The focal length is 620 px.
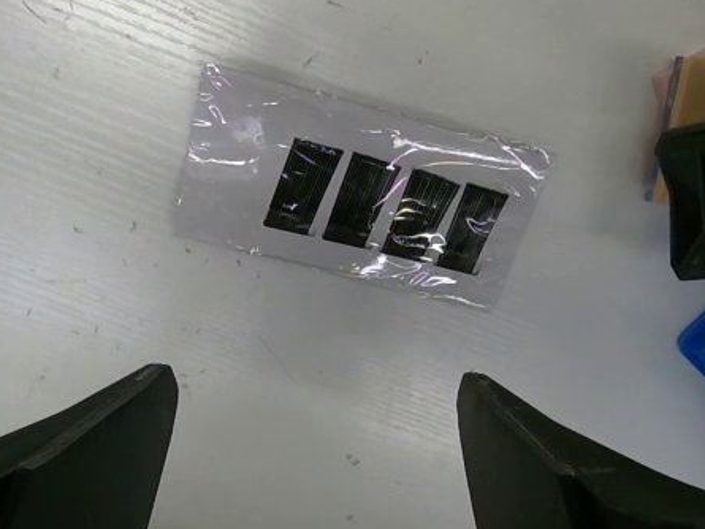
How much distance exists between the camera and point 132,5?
267mm

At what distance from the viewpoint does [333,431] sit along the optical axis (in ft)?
1.113

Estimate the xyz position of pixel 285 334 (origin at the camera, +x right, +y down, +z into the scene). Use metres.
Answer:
(-0.034, 0.037, 0.319)

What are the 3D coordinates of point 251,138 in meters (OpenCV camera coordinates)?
(-0.046, -0.057, 0.287)

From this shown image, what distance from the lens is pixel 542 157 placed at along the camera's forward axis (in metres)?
0.311

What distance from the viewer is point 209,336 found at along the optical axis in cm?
31.4

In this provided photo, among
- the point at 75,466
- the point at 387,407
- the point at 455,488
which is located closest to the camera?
the point at 75,466

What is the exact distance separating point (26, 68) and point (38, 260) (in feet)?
0.280

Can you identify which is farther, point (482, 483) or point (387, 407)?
point (387, 407)

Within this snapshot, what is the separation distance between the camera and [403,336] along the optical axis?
0.328m

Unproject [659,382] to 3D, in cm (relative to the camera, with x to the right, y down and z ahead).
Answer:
(17.9, 6.9, 36.0)

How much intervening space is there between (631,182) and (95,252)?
0.267 m

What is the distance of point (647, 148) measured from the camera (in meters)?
0.317

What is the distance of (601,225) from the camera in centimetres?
32.6

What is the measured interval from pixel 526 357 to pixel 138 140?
22.8cm

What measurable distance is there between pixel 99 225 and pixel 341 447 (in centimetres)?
17.3

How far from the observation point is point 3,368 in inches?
11.94

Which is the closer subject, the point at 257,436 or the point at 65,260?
the point at 65,260

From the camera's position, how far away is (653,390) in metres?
0.360

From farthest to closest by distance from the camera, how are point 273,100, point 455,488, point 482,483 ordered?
point 455,488 > point 273,100 > point 482,483

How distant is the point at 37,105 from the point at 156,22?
6.3 centimetres

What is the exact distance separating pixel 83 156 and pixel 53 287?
0.215 feet

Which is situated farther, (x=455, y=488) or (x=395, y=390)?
(x=455, y=488)
